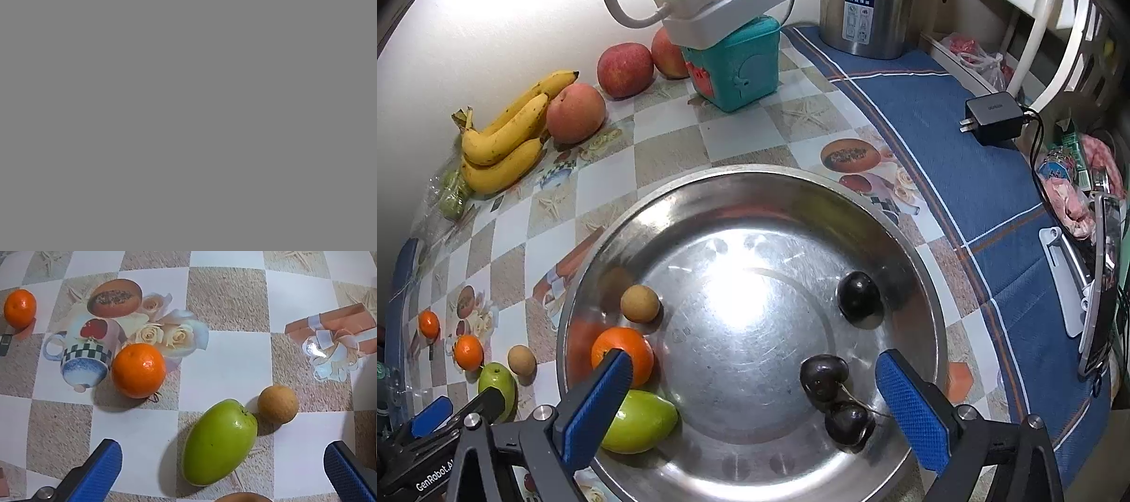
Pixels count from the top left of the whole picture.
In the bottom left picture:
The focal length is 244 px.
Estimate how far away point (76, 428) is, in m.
0.16
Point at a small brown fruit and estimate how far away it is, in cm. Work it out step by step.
Pixel: (277, 404)
Opposite edges: (256, 404), (299, 404)
Span in pixels = 299 - 256 = 43 px
True span ≈ 2.7 cm
Depth = focal length * true span / span in pixels = 244 * 2.7 / 43 = 15.3 cm
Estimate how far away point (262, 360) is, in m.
0.18
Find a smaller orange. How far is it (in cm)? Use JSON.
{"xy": [19, 308], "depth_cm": 16.1}
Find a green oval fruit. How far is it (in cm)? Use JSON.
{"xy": [219, 442], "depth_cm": 12.9}
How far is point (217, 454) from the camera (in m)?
0.13
